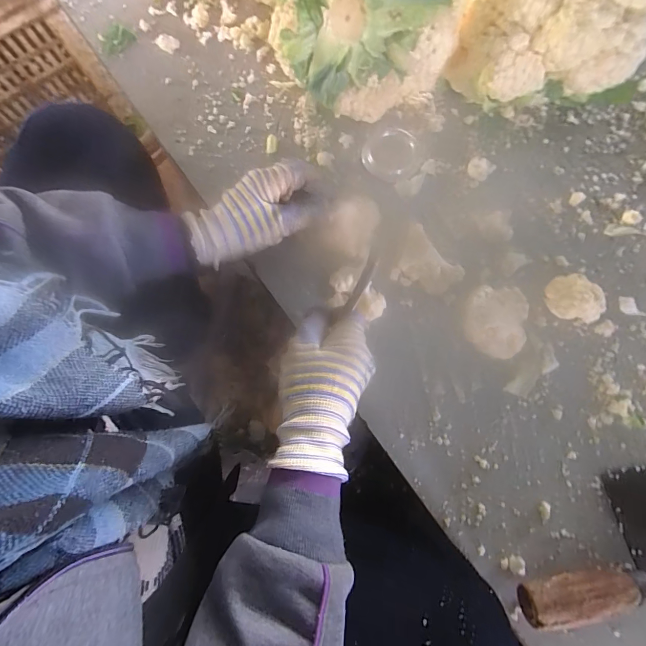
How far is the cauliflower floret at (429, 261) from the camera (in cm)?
35.3
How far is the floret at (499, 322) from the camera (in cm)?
33.6
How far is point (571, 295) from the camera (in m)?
0.317
